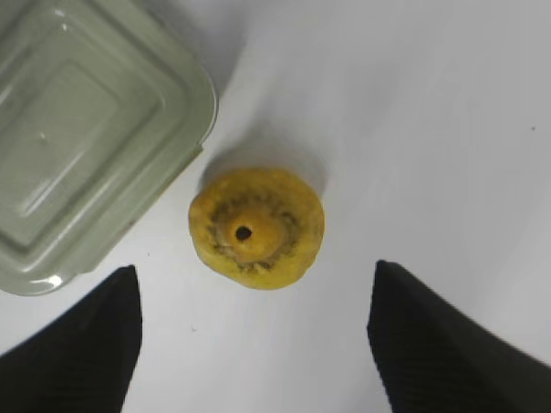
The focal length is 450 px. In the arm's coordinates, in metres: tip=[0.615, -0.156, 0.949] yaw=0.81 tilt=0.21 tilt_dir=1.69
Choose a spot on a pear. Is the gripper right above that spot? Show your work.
Pear: at (256, 228)
Where the gripper would land: (227, 207)
Offset right in the image ≈ 0.011 m
Offset up in the image ≈ -0.005 m
Image right, in the arm's axes = (cos(yaw), sin(yaw)) = (cos(0.81), sin(0.81)) = (0.689, 0.724)
Image up, in the arm's axes = (-sin(yaw), cos(yaw)) = (-0.724, 0.689)
Move = offset right × image right + offset up × image up = 0.011 × (0.689, 0.724) + (-0.005) × (-0.724, 0.689) = (0.011, 0.005) m
Target = tip + move = (0.615, -0.156) + (0.011, 0.005) = (0.626, -0.151) m
Length of the move = √(0.011² + 0.005²) = 0.012 m
Lined up (within 0.02 m)? 0.012 < 0.02, so yes
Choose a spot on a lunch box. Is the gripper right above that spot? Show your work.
Lunch box: at (68, 138)
Where the gripper would land: (227, 207)
Offset right in the image ≈ -0.069 m
Offset up in the image ≈ 0.031 m
Image right, in the arm's axes = (cos(yaw), sin(yaw)) = (cos(0.81), sin(0.81)) = (0.689, 0.724)
Image up, in the arm's axes = (-sin(yaw), cos(yaw)) = (-0.724, 0.689)
Move = offset right × image right + offset up × image up = -0.069 × (0.689, 0.724) + 0.031 × (-0.724, 0.689) = (-0.070, -0.029) m
Target = tip + move = (0.615, -0.156) + (-0.070, -0.029) = (0.545, -0.185) m
Length of the move = √((-0.070)² + (-0.029)²) = 0.076 m
Lined up (within 0.02 m)? 0.076 ≥ 0.02, so no
